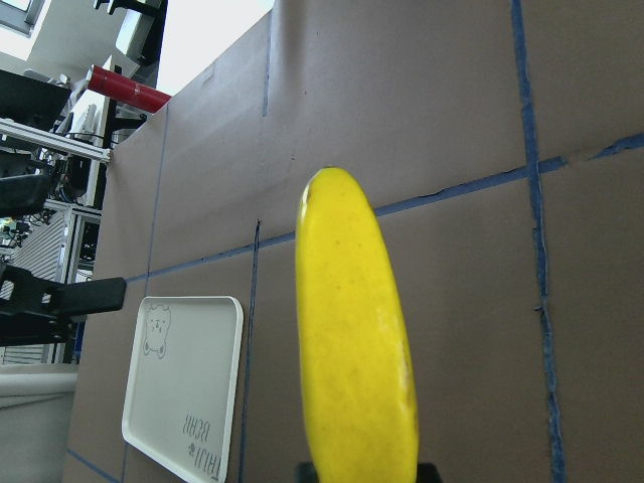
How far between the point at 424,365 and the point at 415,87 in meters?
0.284

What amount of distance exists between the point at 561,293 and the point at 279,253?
0.366 metres

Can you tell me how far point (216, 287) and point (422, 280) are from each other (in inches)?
15.49

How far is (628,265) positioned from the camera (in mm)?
313

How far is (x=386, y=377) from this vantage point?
12.3 cm

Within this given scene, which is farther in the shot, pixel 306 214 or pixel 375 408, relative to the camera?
pixel 306 214

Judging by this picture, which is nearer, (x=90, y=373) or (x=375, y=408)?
(x=375, y=408)

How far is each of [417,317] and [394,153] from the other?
0.175m

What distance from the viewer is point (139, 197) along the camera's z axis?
108.8cm

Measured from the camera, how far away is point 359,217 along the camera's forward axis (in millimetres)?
151

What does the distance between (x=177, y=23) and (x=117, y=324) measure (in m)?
0.948

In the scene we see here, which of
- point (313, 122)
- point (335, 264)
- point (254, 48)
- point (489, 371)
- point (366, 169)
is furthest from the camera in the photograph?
point (254, 48)

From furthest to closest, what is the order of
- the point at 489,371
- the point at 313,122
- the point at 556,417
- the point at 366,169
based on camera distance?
the point at 313,122 → the point at 366,169 → the point at 489,371 → the point at 556,417

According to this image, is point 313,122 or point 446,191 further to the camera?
point 313,122

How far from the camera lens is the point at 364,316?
131 mm

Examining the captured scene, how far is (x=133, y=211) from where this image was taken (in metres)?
1.107

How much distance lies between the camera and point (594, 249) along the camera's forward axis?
33.0 centimetres

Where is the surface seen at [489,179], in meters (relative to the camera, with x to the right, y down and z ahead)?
(0.144, -0.052, 0.404)

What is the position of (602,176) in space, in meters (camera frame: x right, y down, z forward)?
(0.201, -0.046, 0.335)

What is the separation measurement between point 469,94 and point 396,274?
0.184 m

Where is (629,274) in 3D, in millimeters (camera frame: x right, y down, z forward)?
(205, 23, 311)

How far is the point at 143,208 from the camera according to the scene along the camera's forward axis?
1056mm

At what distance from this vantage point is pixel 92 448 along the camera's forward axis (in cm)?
101.7
